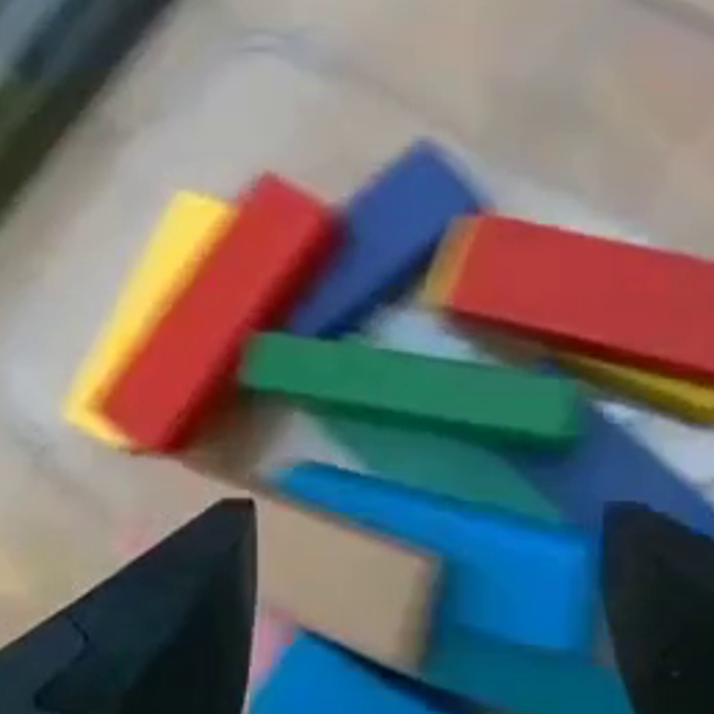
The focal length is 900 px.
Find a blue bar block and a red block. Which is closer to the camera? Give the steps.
Blue bar block: at (518, 565), depth ≈ 18.6 cm
Red block: at (236, 297), depth ≈ 21.9 cm
Comparison: 18.6 < 21.9
Answer: blue bar block
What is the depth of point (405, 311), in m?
0.23
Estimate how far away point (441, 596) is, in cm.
19.0
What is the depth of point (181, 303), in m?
0.23
